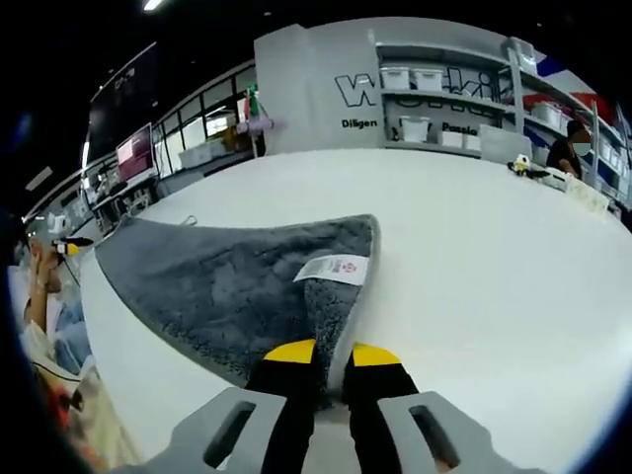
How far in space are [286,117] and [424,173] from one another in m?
2.558

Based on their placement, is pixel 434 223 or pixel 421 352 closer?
pixel 421 352

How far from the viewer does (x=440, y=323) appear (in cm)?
13.1

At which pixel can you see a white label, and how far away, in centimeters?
[330,269], 14.0 centimeters

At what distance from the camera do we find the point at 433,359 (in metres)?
0.109

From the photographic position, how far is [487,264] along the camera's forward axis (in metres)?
0.176

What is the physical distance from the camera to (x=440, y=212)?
0.285m

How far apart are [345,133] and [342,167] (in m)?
2.219

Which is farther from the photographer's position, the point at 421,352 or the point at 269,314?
the point at 269,314

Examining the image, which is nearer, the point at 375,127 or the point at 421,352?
the point at 421,352

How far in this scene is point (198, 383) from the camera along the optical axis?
0.329 ft

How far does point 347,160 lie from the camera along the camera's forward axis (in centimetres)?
71.4

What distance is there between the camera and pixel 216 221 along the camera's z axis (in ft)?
1.113

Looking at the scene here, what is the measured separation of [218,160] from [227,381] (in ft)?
8.634

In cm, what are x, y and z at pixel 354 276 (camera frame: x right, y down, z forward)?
(1.6, 1.9, 13.3)

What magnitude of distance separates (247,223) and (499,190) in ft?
1.864

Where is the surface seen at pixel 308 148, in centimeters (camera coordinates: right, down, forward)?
(-27.5, -132.8, 260.6)

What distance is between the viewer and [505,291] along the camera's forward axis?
0.140 metres
